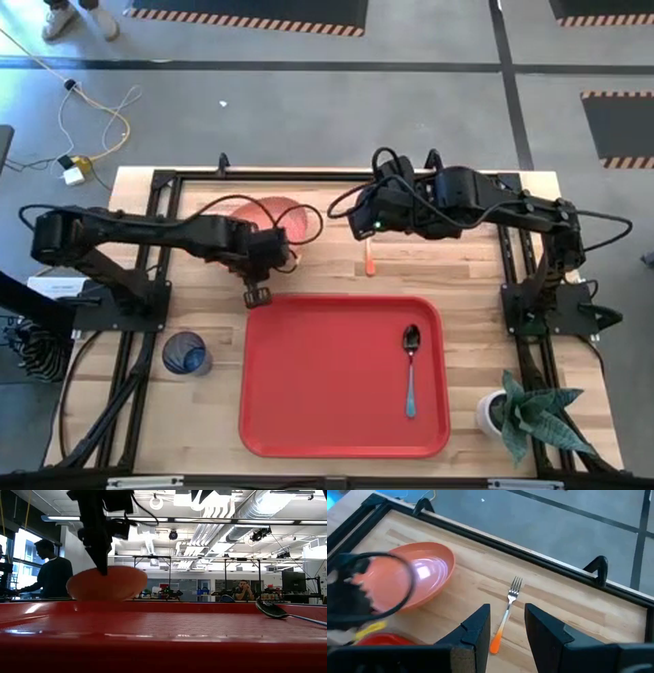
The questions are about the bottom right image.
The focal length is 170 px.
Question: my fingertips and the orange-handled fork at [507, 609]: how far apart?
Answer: 34 centimeters.

